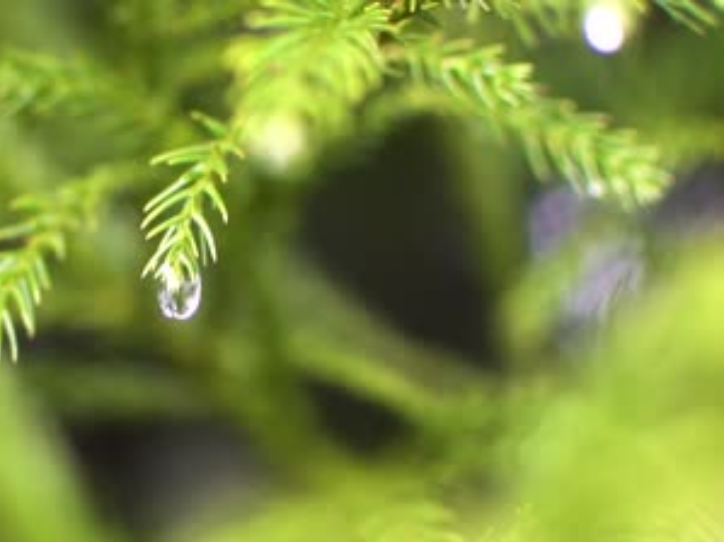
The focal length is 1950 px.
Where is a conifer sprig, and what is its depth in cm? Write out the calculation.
Location: (541, 122)
Edges: (410, 44), (662, 192)
Size in pixels = √((662 - 410)² + (192 - 44)²) = 292 px
Real size ≈ 3.1 cm
Depth = focal length · real size / size in pixels = 1950 · 3.1 / 292 = 20.7 cm
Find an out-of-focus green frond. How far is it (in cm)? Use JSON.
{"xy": [23, 85], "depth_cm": 22.2}
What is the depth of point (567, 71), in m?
0.316
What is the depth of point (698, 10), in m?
0.196
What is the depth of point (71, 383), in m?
0.326
